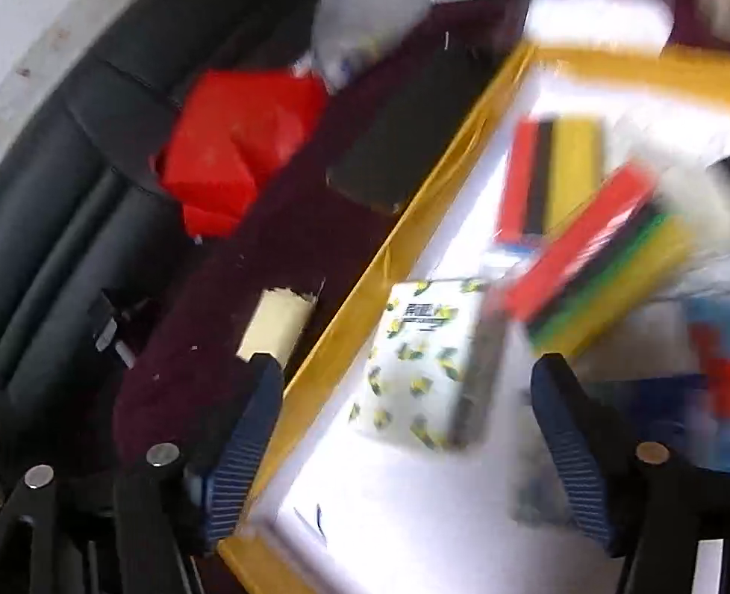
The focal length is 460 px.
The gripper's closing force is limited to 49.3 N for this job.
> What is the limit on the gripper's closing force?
49.3 N
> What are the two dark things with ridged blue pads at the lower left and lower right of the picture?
gripper fingers
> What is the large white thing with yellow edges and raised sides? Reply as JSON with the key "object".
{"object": "open box"}
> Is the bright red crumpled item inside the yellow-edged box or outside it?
The bright red crumpled item is outside the yellow-edged box.
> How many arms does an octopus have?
eight arms
> Identify whichever of the printed box at (425, 364) and the surface at (346, 243) lies farther from the camera.
The surface at (346, 243), I'd say.
